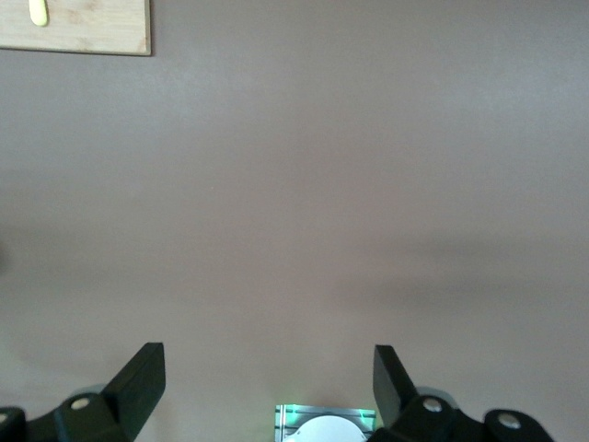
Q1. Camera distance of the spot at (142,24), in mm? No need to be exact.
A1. roughly 537 mm

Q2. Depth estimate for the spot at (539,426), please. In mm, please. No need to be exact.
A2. roughly 95 mm

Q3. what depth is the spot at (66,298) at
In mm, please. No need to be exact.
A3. roughly 662 mm

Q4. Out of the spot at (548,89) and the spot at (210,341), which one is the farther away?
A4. the spot at (210,341)

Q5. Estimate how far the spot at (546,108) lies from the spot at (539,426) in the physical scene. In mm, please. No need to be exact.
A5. roughly 606 mm

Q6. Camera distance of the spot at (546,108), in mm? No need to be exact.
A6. roughly 551 mm

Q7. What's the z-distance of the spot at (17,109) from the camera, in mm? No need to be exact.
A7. roughly 583 mm

